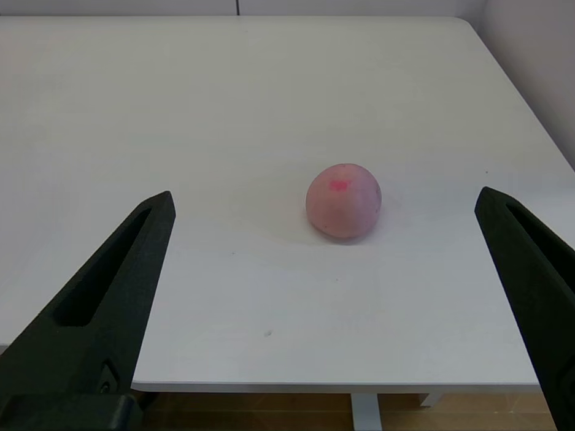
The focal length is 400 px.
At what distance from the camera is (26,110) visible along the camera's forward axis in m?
0.43

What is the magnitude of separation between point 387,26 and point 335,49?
11.1 cm

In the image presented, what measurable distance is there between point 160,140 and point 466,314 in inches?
12.21

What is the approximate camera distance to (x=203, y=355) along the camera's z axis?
24.1 cm

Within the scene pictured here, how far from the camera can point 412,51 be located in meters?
0.52

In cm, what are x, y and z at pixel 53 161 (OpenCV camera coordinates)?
(-22.1, -5.1, 37.2)

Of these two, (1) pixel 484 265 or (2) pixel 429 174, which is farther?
(2) pixel 429 174

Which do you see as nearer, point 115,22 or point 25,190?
point 25,190

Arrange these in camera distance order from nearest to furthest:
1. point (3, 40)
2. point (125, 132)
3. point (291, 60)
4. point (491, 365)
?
point (491, 365)
point (125, 132)
point (291, 60)
point (3, 40)

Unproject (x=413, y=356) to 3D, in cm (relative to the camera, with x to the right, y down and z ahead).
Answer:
(7.7, 8.6, 23.9)

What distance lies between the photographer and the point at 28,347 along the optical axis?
69 mm

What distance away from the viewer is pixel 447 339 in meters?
0.25

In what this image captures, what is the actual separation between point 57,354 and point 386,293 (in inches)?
9.09

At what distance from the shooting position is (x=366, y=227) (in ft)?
0.97

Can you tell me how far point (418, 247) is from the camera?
0.30 metres

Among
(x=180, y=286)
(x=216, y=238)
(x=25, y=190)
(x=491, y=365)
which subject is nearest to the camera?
(x=491, y=365)

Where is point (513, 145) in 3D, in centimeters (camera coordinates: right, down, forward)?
(22.0, -6.8, 38.3)

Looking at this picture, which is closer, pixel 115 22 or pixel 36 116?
pixel 36 116

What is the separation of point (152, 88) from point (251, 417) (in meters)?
0.64

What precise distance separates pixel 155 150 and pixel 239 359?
8.99 inches

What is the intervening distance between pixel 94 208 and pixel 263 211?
0.14 meters

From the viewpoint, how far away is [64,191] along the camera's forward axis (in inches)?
13.50

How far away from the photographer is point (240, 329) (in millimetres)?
253
